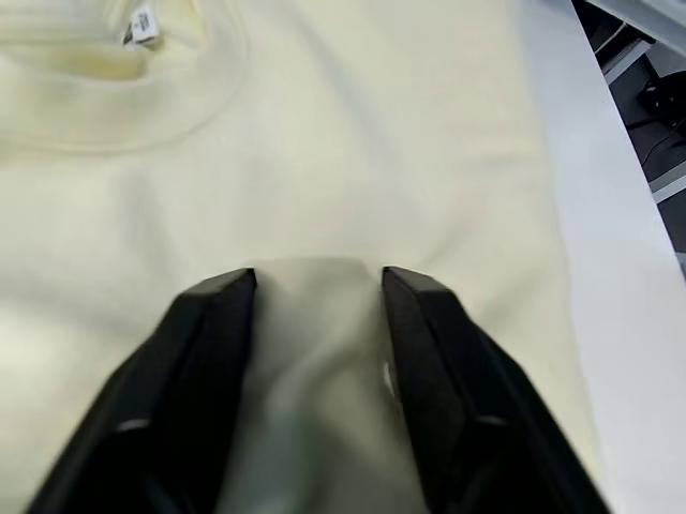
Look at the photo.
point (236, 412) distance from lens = 76mm.
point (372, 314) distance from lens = 99mm.
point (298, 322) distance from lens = 93mm.
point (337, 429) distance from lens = 80mm.
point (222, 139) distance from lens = 108mm.
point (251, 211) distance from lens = 103mm.
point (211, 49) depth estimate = 122mm.
